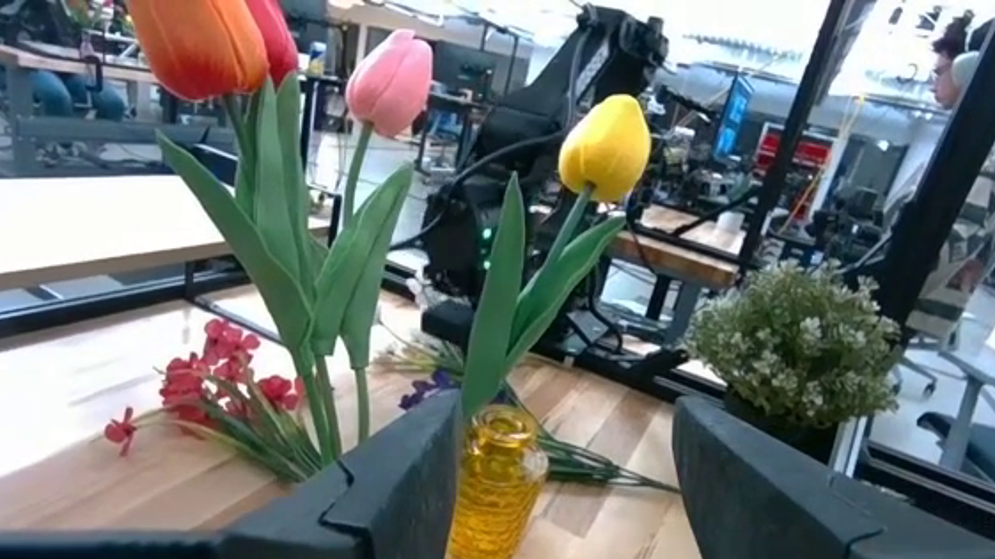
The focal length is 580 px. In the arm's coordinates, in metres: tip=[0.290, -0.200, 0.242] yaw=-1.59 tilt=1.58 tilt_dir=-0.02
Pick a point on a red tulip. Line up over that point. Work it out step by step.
Red tulip: at (277, 41)
Where the gripper would land: below the picture
Error right in the picture ≈ -0.122 m
Error up in the picture ≈ 0.142 m
Picture right, in the arm's axes = (cos(yaw), sin(yaw)) = (cos(-1.59), sin(-1.59)) = (-0.019, -1.000)
Picture up, in the arm's axes = (-sin(yaw), cos(yaw)) = (1.000, -0.019)
Move = error right × picture right + error up × picture up = -0.122 × (-0.019, -1.000) + 0.142 × (1.000, -0.019) = (0.144, 0.119) m
New position = tip + move = (0.290, -0.200) + (0.144, 0.119) = (0.434, -0.081) m
Distance to move = √(0.144² + 0.119²) = 0.187 m
Already lined up (within 0.02 m)? 0.187 ≥ 0.02, so no
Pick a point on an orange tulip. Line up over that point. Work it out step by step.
Orange tulip: at (197, 34)
Where the gripper would land: below the picture
Error right in the picture ≈ -0.127 m
Error up in the picture ≈ 0.096 m
Picture right, in the arm's axes = (cos(yaw), sin(yaw)) = (cos(-1.59), sin(-1.59)) = (-0.019, -1.000)
Picture up, in the arm's axes = (-sin(yaw), cos(yaw)) = (1.000, -0.019)
Move = error right × picture right + error up × picture up = -0.127 × (-0.019, -1.000) + 0.096 × (1.000, -0.019) = (0.098, 0.125) m
New position = tip + move = (0.290, -0.200) + (0.098, 0.125) = (0.388, -0.075) m
Distance to move = √(0.098² + 0.125²) = 0.159 m
Already lined up (within 0.02 m)? 0.159 ≥ 0.02, so no
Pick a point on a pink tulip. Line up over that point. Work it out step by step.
Pink tulip: at (387, 87)
Where the gripper would land: below the picture
Error right in the picture ≈ -0.083 m
Error up in the picture ≈ 0.162 m
Picture right, in the arm's axes = (cos(yaw), sin(yaw)) = (cos(-1.59), sin(-1.59)) = (-0.019, -1.000)
Picture up, in the arm's axes = (-sin(yaw), cos(yaw)) = (1.000, -0.019)
Move = error right × picture right + error up × picture up = -0.083 × (-0.019, -1.000) + 0.162 × (1.000, -0.019) = (0.164, 0.080) m
New position = tip + move = (0.290, -0.200) + (0.164, 0.080) = (0.454, -0.120) m
Distance to move = √(0.164² + 0.080²) = 0.182 m
Already lined up (within 0.02 m)? 0.182 ≥ 0.02, so no
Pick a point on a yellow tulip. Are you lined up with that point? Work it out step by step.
Yellow tulip: at (603, 153)
Where the gripper would land: below the picture
Error right in the picture ≈ 0.008 m
Error up in the picture ≈ 0.130 m
Picture right, in the arm's axes = (cos(yaw), sin(yaw)) = (cos(-1.59), sin(-1.59)) = (-0.019, -1.000)
Picture up, in the arm's axes = (-sin(yaw), cos(yaw)) = (1.000, -0.019)
Move = error right × picture right + error up × picture up = 0.008 × (-0.019, -1.000) + 0.130 × (1.000, -0.019) = (0.130, -0.010) m
New position = tip + move = (0.290, -0.200) + (0.130, -0.010) = (0.420, -0.210) m
Distance to move = √(0.130² + (-0.010)²) = 0.130 m
Lined up (within 0.02 m)? 0.130 ≥ 0.02, so no
